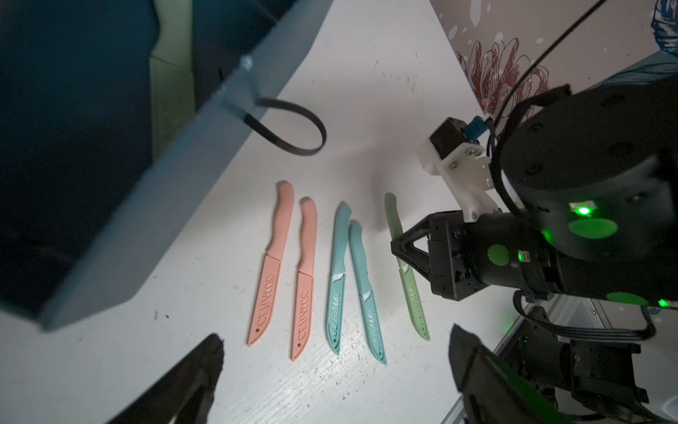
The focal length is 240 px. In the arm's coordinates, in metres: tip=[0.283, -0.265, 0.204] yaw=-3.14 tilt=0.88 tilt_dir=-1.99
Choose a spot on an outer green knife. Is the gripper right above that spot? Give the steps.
Outer green knife: at (413, 299)
Where the gripper would land: (260, 309)
Offset right in the picture ~ 0.147 m
Offset up in the picture ~ 0.009 m
Picture right, in the arm's axes = (cos(yaw), sin(yaw)) = (cos(-3.14), sin(-3.14)) = (-1.000, -0.002)
Picture up, in the arm's axes = (-sin(yaw), cos(yaw)) = (0.002, -1.000)
Move = offset right * picture right + offset up * picture up = 0.147 * (-1.000, -0.002) + 0.009 * (0.002, -1.000) = (-0.147, -0.009) m
Goal = tip + move = (0.283, -0.265) + (-0.147, -0.009) = (0.136, -0.274) m
Length of the move = sqrt((-0.147)**2 + (-0.009)**2) = 0.147 m
Lined up (within 0.02 m)? 0.147 >= 0.02, so no
